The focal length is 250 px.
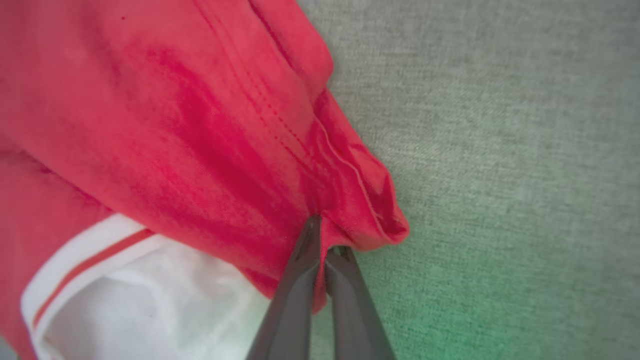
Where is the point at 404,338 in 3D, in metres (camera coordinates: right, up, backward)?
(0.030, -0.056, -0.086)

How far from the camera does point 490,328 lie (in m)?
0.079

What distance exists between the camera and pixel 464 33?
0.250ft

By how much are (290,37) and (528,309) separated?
0.119 m

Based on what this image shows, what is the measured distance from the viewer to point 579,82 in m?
0.071

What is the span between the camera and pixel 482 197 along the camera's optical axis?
7.7cm

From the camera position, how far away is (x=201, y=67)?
91mm

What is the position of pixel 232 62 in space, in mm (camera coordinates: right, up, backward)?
(-31, 42, -89)

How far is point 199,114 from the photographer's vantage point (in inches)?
3.72

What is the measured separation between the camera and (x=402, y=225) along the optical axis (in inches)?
3.18

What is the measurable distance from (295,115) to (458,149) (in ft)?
0.179

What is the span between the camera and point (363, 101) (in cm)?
8.2

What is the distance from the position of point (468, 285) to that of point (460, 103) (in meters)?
0.058

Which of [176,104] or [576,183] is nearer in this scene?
[576,183]

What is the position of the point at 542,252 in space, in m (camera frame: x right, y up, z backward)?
(0.069, -0.022, -0.074)

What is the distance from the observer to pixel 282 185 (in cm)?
9.1

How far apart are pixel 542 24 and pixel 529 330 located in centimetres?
9.6

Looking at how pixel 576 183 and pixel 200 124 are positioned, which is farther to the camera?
pixel 200 124

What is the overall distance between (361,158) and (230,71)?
0.187ft

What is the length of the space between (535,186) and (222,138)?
10.6 centimetres
